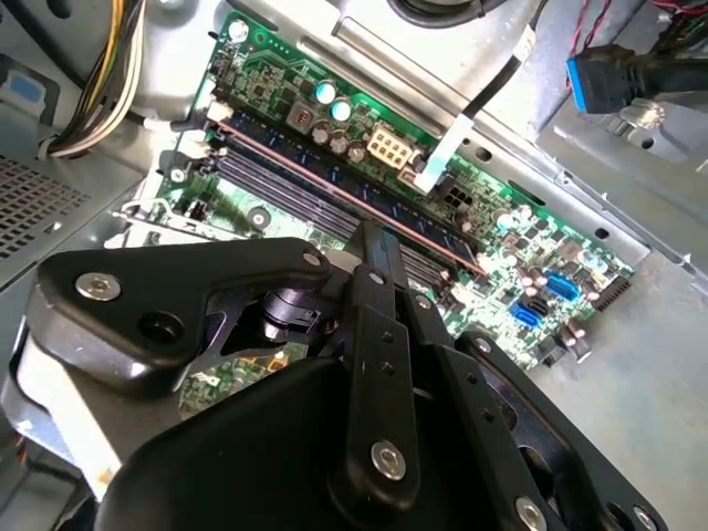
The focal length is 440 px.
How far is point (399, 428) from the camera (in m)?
0.069
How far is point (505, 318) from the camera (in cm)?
25.9
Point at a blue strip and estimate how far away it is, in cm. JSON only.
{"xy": [573, 74], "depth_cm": 16.6}
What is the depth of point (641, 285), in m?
0.241
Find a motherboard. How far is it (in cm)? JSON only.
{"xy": [305, 157], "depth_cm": 19.0}
